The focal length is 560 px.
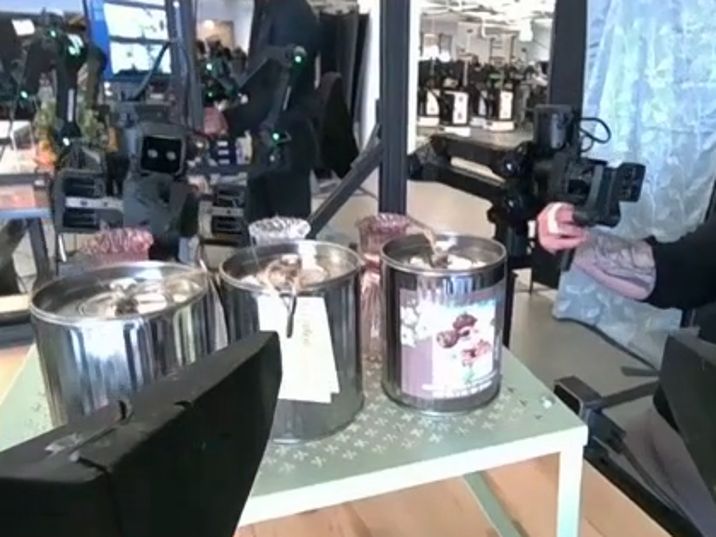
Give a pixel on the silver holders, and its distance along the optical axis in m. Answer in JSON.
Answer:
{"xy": [296, 318], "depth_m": 0.279}

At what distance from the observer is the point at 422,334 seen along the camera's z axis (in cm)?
32.0

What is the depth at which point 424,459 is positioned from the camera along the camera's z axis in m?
0.298

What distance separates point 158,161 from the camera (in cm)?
63.1

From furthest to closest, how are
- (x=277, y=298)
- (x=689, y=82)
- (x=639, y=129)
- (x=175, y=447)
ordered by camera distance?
(x=639, y=129)
(x=689, y=82)
(x=277, y=298)
(x=175, y=447)

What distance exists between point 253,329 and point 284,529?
0.238m

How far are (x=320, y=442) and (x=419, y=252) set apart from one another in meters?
0.126

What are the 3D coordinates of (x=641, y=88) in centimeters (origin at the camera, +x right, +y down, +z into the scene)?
(139.2, -88.9, 256.7)

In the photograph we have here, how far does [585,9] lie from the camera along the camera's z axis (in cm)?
264.9

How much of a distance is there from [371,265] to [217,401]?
314mm

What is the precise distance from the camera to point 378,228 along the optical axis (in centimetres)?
39.7

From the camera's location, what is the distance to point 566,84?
275.6cm

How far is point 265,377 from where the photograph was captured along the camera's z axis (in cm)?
9.9

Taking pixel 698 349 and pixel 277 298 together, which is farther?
pixel 277 298

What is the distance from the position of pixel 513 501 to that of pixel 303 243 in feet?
0.964

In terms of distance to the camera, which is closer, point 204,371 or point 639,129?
point 204,371

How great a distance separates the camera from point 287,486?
281 millimetres

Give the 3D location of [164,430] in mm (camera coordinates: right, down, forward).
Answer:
(-23, 20, 71)

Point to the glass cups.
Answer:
(387,231)
